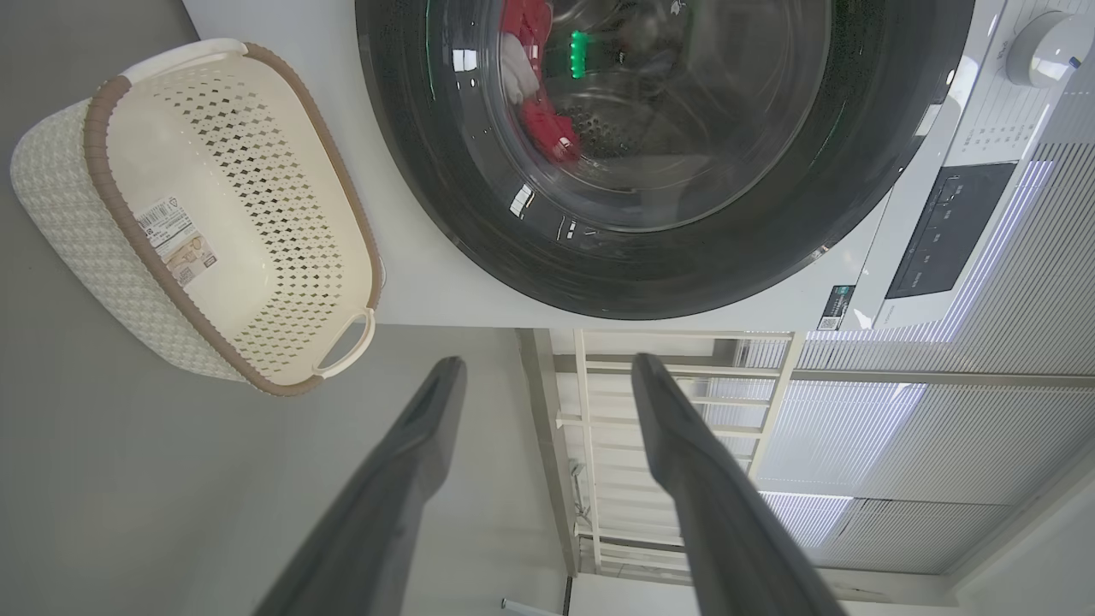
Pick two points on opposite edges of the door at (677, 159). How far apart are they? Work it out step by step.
Actual size ≈ 46.2 cm
Endpoints: (395, 159), (909, 159)
Apparent size = 909 − 395 = 514 px
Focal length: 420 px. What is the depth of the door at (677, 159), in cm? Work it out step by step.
Depth = focal length × actual size ÷ apparent size = 420 × 46.2 ÷ 514 = 37.8 cm
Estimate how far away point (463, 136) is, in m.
0.407
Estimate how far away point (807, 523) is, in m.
1.921
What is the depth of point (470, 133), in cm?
40.9
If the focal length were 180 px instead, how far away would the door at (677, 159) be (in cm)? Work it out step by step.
Depth = focal length × actual size ÷ apparent size = 180 × 46.2 ÷ 514 = 16.2 cm
